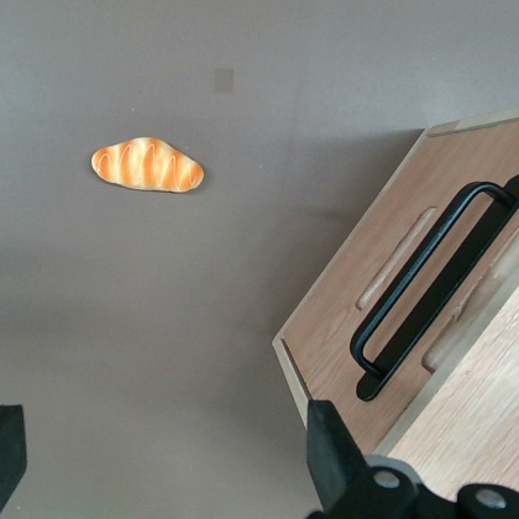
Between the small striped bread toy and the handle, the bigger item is the handle.
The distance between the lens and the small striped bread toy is 567 mm.
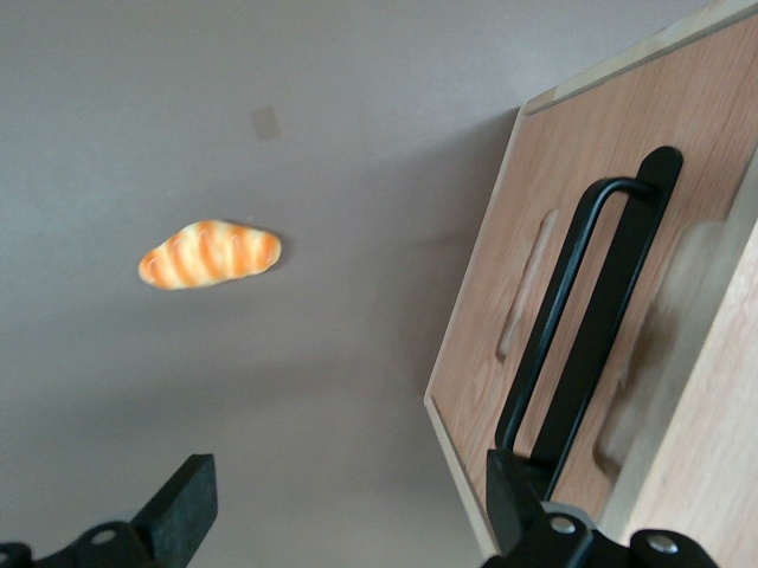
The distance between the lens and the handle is 228 mm.
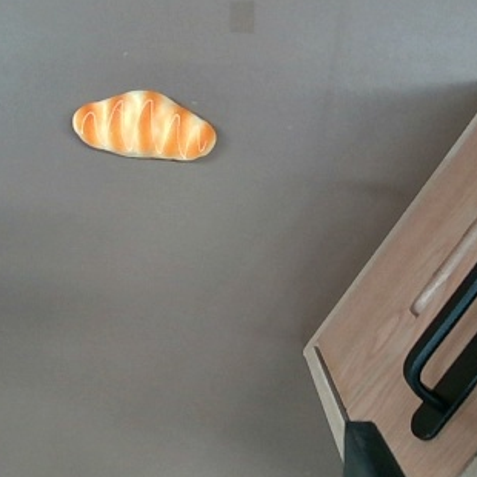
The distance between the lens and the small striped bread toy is 549 mm.
